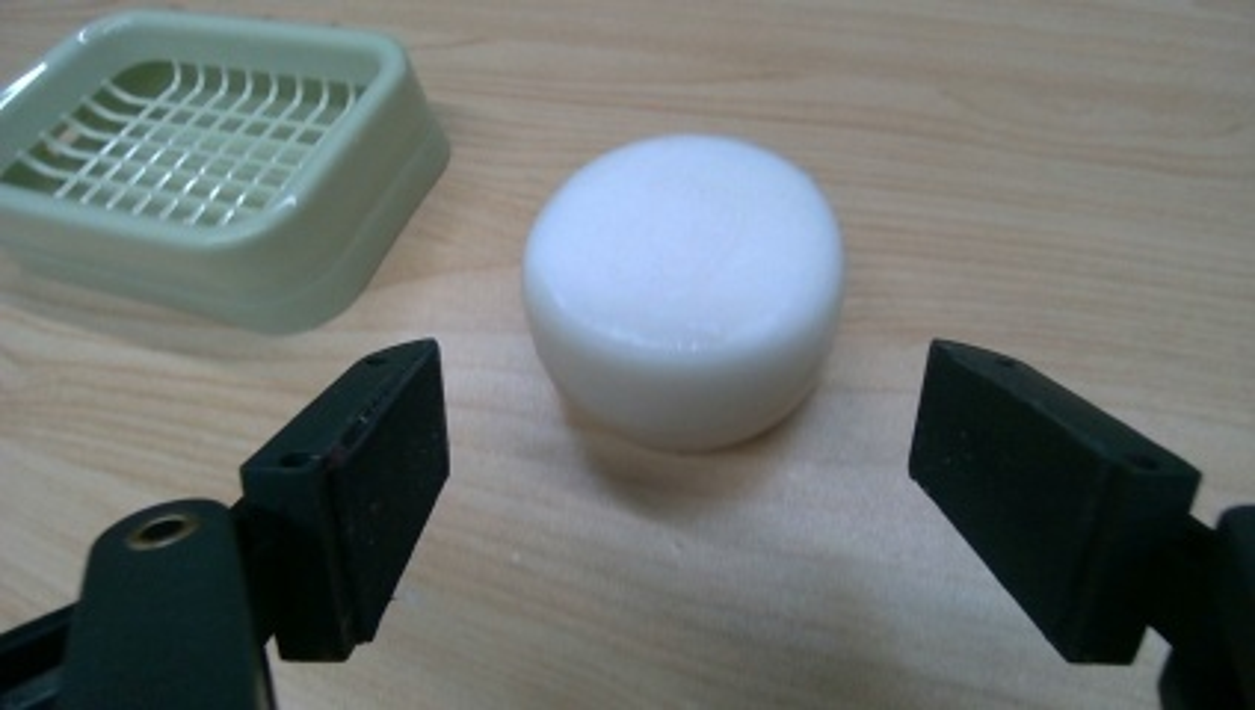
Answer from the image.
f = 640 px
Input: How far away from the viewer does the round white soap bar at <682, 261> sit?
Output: around 12.1 centimetres
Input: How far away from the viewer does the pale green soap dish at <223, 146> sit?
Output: around 19.3 centimetres
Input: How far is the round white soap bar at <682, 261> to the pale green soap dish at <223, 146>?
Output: around 15.8 centimetres
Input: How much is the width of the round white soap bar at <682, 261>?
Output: around 5.9 centimetres
